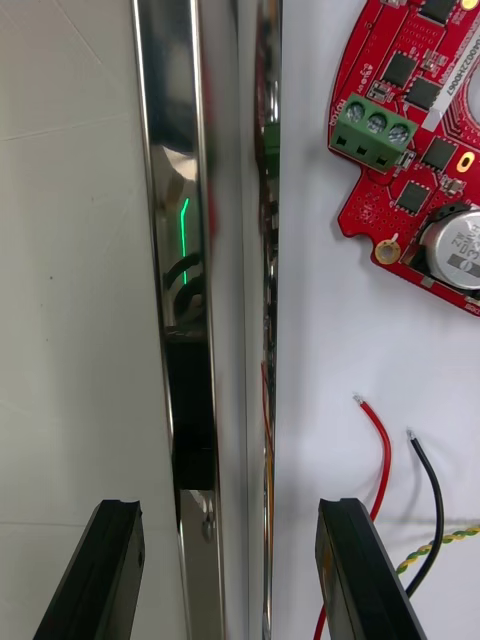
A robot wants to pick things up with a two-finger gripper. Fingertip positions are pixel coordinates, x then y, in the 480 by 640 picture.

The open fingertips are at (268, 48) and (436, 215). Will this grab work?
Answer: No

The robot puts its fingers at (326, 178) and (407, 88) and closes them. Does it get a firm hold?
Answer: Yes

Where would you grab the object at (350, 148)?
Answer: [[330, 206], [409, 67]]

